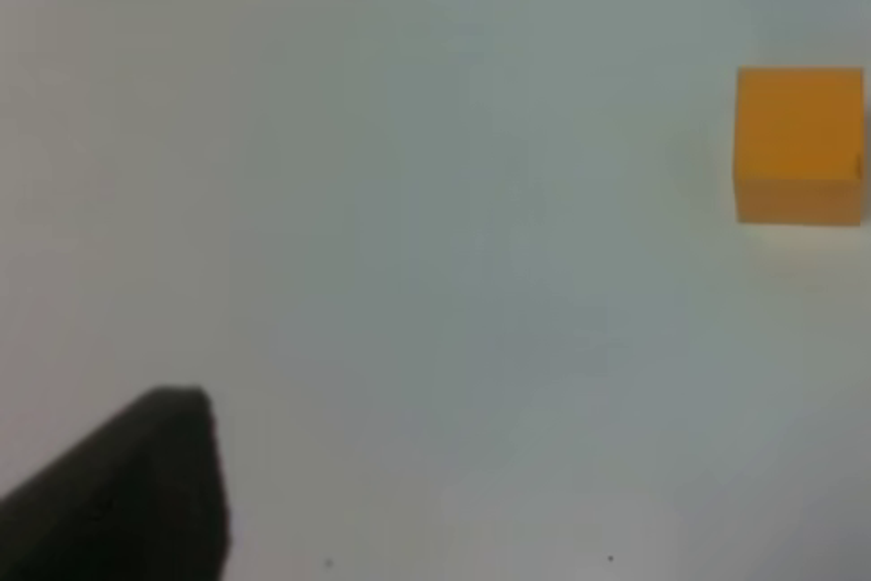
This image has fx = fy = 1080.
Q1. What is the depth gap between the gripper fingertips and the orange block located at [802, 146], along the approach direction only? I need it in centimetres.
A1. 20.5

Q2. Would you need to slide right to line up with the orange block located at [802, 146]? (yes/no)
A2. Yes.

